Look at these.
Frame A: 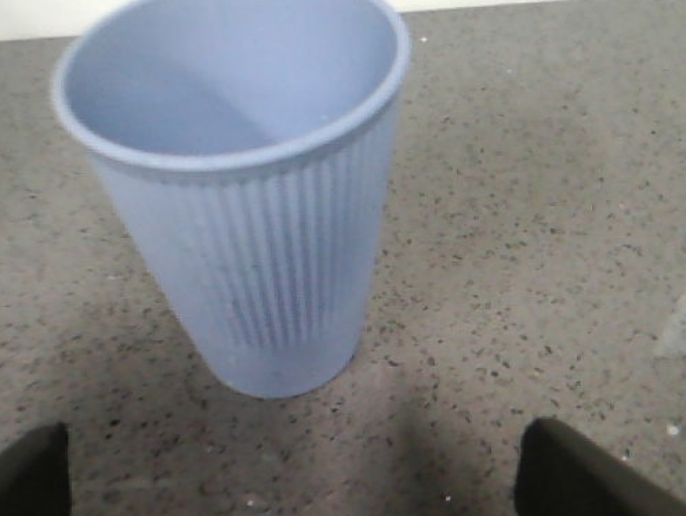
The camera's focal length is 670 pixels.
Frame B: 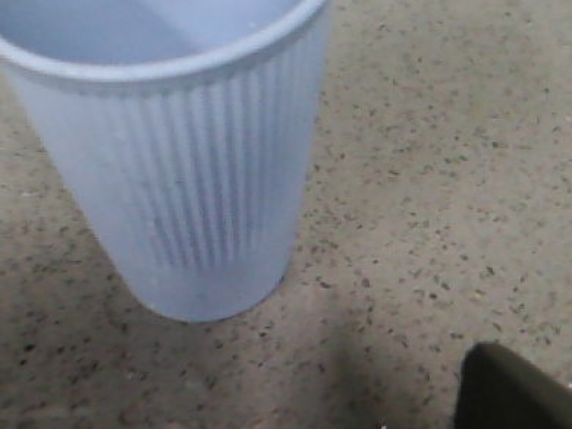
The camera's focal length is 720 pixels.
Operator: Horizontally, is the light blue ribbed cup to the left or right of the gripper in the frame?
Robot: left
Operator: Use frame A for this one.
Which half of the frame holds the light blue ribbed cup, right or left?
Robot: left
